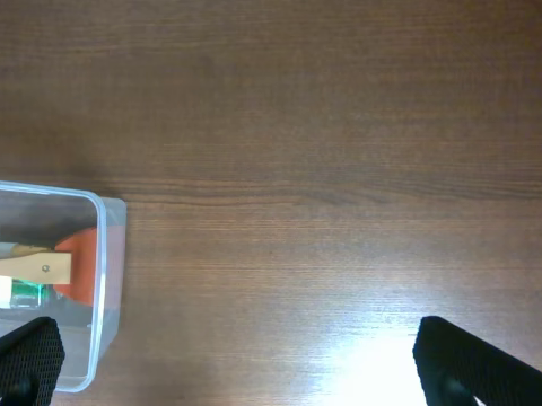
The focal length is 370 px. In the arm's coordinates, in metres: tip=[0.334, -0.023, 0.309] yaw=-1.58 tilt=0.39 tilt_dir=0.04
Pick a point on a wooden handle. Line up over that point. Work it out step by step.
Wooden handle: pixel (41, 266)
Spot straight below the gripper: (239, 222)
Error right in the image ≈ -0.210 m
Error up in the image ≈ -0.046 m
Image right, in the arm's axes = (cos(yaw), sin(yaw)) = (cos(-1.58), sin(-1.58)) = (-0.009, -1.000)
Image up, in the arm's axes = (-sin(yaw), cos(yaw)) = (1.000, -0.009)
Move = error right × image right + error up × image up = -0.210 × (-0.009, -1.000) + (-0.046) × (1.000, -0.009) = (-0.044, 0.210) m
New position = tip + move = (0.334, -0.023) + (-0.044, 0.210) = (0.290, 0.187) m
Distance to move = √((-0.044)² + 0.210²) = 0.215 m
Lined up to begin with (within 0.02 m)? 0.215 ≥ 0.02, so no
